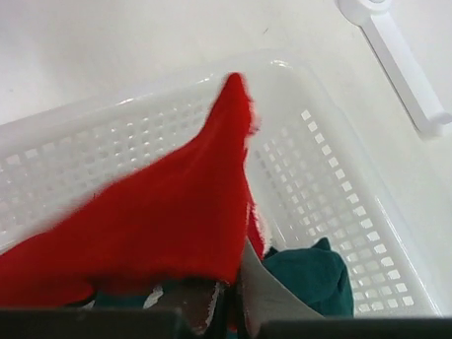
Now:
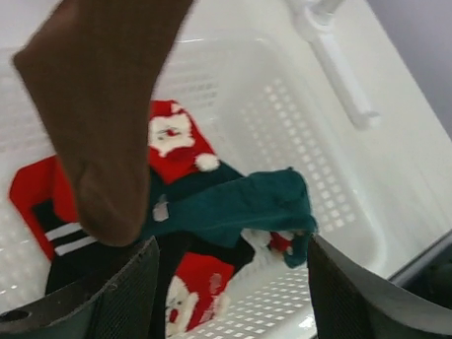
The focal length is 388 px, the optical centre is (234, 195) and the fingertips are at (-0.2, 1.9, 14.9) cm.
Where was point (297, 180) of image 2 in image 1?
[332, 268]
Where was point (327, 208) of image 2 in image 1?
[376, 282]
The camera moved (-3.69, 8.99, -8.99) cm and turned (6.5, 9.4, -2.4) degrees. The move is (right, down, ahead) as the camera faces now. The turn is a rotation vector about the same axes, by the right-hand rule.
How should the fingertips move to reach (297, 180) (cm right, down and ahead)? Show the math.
Match in image 1: (332, 268)
Lens distortion: small
With the camera's turn undone = (332, 268) rotated by (-6.5, -9.4, 2.4) degrees = (264, 315)
Disparity in y = 315 - 180 = 135 px
Pixels from centre = 315 - 195 = 120 px
Depth = (focal length * move down - pixels from centre * move ahead) / disparity = (388 * 8.99 - 120 * (-8.99)) / 135 = (3488.12 - (-1078.8)) / 135 = 4566.92 / 135 = 33.8 cm
Right of the camera = (x - centre x) * depth / focal length = (297 - 234) * 33.8 / 388 = 5.5 cm
Down from the camera = (y - centre y) * depth / focal length = (180 - 195) * 33.8 / 388 = -1.3 cm
From the fingertips = (right, down, depth) - fingertips = (5.5, -1.3, 33.8) - (-0.2, 1.9, 14.9) = (5.7, -3.2, 18.9) cm
Would the fingertips close on that exact spot? no
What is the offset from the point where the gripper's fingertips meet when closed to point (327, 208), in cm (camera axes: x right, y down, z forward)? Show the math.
Match in image 1: (376, 282)
Lens distortion: small
With the camera's turn undone = (376, 282) rotated by (-6.5, -9.4, 2.4) degrees = (306, 329)
Disparity in y = 329 - 208 = 121 px
Pixels from centre = 329 - 195 = 134 px
Depth = (focal length * move down - pixels from centre * move ahead) / disparity = (388 * 8.99 - 134 * (-8.99)) / 121 = (3488.12 - (-1204.66)) / 121 = 4692.78 / 121 = 38.8 cm
Right of the camera = (x - centre x) * depth / focal length = (327 - 234) * 38.8 / 388 = 9.3 cm
Down from the camera = (y - centre y) * depth / focal length = (208 - 195) * 38.8 / 388 = 1.3 cm
From the fingertips = (right, down, depth) - fingertips = (9.3, 1.3, 38.8) - (-0.2, 1.9, 14.9) = (9.5, -0.6, 23.9) cm
Would the fingertips close on that exact spot? no
